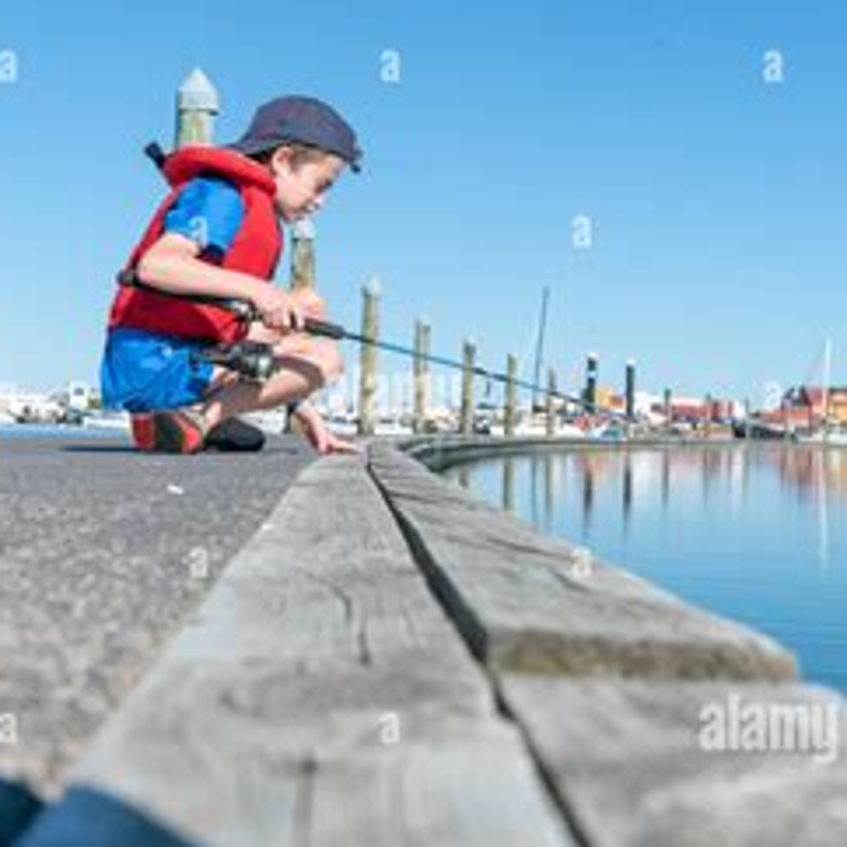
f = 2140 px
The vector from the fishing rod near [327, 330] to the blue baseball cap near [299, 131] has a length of 0.5 meters.
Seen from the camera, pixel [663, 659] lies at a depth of 2.2 meters.
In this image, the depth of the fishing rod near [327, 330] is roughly 4.6 meters.
